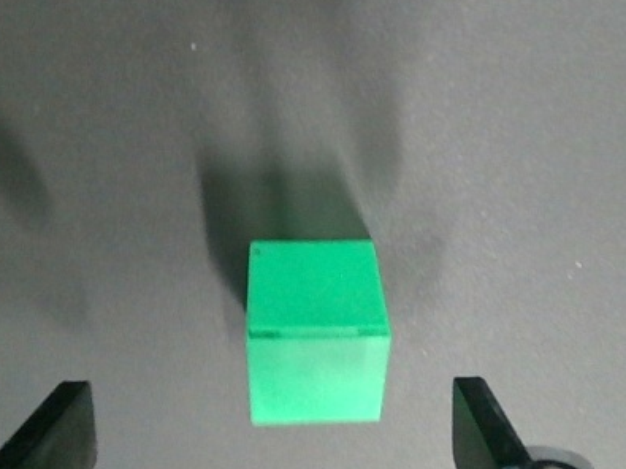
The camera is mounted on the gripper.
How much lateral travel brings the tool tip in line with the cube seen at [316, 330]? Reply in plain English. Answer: Measured left/right from the fingertips, the cube seen at [316, 330] sits 1.1 centimeters to the right.
